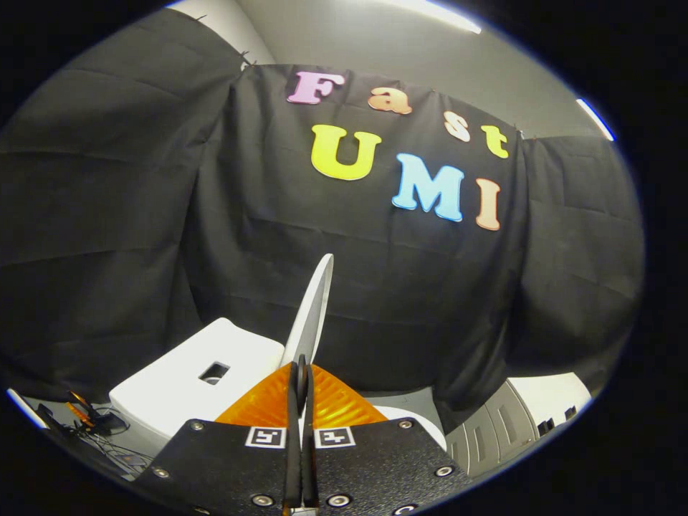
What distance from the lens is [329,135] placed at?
1.016 m

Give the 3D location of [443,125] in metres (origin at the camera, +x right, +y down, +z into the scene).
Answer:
(0.603, -0.861, 1.045)

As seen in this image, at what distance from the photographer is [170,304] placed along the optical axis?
0.796 m

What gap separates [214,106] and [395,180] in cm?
105.9

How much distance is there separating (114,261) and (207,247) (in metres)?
0.450

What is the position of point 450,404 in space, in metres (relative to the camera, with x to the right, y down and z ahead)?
(0.752, 1.059, 1.124)

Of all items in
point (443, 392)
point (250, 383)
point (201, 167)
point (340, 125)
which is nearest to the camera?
point (250, 383)

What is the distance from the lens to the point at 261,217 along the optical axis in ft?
3.251

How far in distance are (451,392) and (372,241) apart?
48.11 inches

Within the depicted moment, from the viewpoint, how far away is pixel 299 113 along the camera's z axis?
99.6 centimetres

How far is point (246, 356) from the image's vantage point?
1.229 ft

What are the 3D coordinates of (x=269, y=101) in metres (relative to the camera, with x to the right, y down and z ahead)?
(-0.351, -0.990, 0.957)

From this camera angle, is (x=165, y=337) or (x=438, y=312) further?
(x=438, y=312)

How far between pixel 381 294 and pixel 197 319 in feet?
3.005

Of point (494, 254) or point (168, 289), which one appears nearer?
point (168, 289)

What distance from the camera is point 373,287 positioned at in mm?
1039

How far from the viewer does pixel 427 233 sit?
41.13 inches

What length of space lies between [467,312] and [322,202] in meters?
0.977

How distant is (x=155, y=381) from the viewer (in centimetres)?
20.5

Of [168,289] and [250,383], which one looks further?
[168,289]

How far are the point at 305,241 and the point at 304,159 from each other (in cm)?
45.0

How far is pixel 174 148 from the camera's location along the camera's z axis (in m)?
0.718

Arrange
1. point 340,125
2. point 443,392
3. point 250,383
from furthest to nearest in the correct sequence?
point 443,392 → point 340,125 → point 250,383
